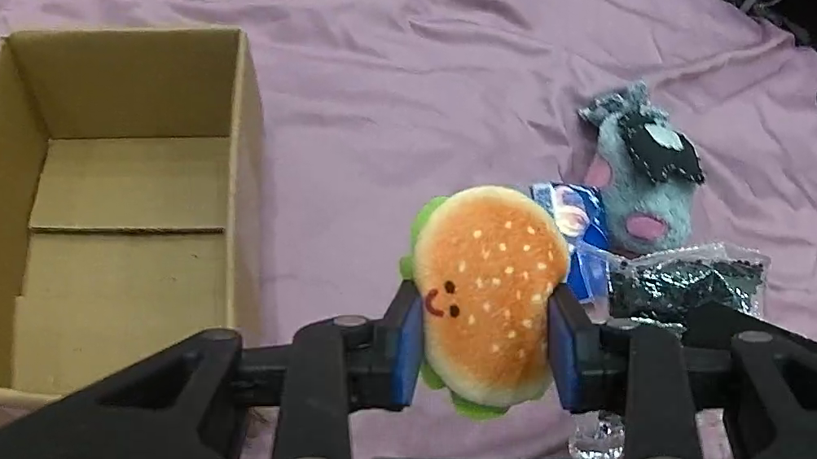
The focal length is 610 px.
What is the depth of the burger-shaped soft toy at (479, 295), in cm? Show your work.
Actual size ≈ 5.8 cm
Edges: (462, 411), (497, 186)
Size in pixels = √((497 - 462)² + (411 - 186)²) = 228 px
Distance = focal length × actual size / size in pixels = 610 × 5.8 / 228 = 15.5 cm
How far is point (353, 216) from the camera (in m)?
0.36
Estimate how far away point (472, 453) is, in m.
0.29
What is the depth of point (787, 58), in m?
0.61
